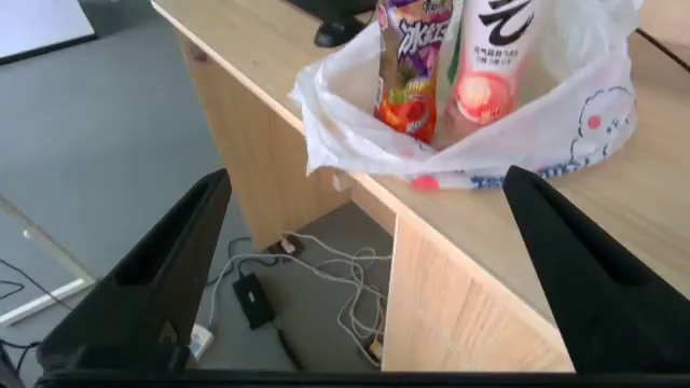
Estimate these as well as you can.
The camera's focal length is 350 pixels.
The estimated depth of the spot at [71, 118] from the camera is 215.6 cm.
The spot at [348, 95] lies at roughly 36.2 cm from the camera.
The camera depth at the spot at [562, 18] is 32.8 cm.
The nearer to the camera, of the spot at [67, 133] and the spot at [437, 358], is the spot at [437, 358].
Of the spot at [280, 202] and the spot at [543, 70], the one farther from the camera is the spot at [280, 202].
